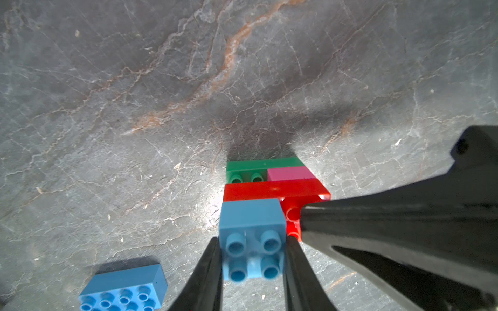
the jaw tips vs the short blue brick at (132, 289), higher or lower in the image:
higher
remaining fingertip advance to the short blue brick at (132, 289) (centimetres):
2.6
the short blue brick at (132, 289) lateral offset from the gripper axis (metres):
0.108 to the left
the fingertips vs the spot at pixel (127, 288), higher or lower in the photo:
higher
